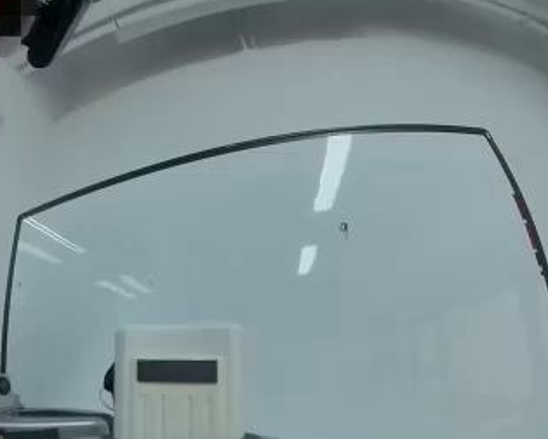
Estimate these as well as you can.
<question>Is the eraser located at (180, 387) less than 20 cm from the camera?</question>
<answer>Yes</answer>
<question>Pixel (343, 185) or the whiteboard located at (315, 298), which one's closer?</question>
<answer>The whiteboard located at (315, 298)</answer>
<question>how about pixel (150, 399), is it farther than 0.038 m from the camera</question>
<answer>Yes</answer>
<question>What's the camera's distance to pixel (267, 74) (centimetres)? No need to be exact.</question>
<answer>125 cm</answer>
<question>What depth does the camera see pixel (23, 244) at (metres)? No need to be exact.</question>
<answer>0.51 m</answer>
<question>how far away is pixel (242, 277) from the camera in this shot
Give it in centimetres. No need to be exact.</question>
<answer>44 cm</answer>
